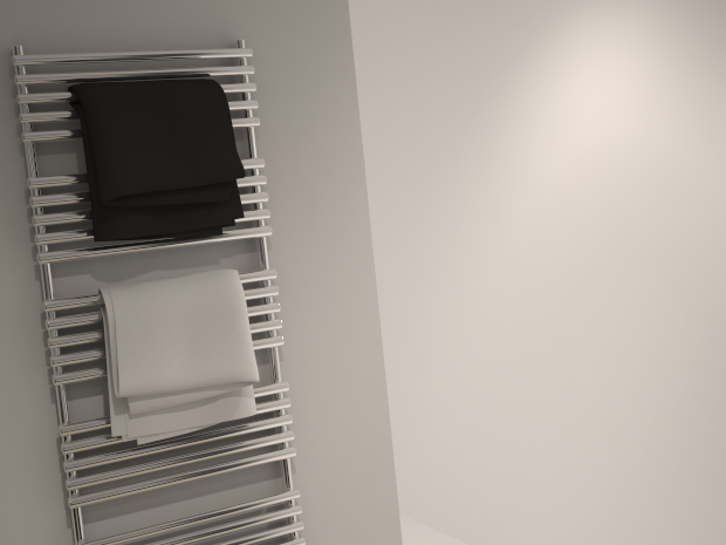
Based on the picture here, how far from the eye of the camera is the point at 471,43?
4.04m

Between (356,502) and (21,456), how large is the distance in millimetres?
737

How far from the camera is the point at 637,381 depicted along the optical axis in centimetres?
348

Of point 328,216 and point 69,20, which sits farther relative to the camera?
point 328,216

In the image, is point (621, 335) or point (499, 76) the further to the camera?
point (499, 76)

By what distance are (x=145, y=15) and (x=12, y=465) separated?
898mm

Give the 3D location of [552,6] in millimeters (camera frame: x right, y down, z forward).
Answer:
(653, -919, 3613)

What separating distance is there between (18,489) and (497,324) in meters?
2.51

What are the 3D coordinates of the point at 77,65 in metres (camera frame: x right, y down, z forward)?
(-0.54, -0.39, 1.96)

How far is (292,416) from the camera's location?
2.20 m

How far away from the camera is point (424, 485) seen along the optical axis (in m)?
4.78

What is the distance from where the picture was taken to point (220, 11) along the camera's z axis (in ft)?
6.89

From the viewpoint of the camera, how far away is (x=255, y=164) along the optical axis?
209 cm

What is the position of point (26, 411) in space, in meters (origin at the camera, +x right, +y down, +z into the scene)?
(-0.63, 0.26, 1.93)

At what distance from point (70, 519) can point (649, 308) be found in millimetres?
2089

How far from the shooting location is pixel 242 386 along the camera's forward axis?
2040mm

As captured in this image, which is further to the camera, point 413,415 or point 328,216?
point 413,415

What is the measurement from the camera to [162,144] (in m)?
1.92

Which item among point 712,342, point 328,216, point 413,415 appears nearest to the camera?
point 328,216

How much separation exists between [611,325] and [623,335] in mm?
60

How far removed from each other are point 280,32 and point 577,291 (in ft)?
6.14

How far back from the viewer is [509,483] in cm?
419

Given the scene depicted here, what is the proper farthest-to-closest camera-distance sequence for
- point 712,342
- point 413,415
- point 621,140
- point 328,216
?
point 413,415 > point 621,140 > point 712,342 > point 328,216
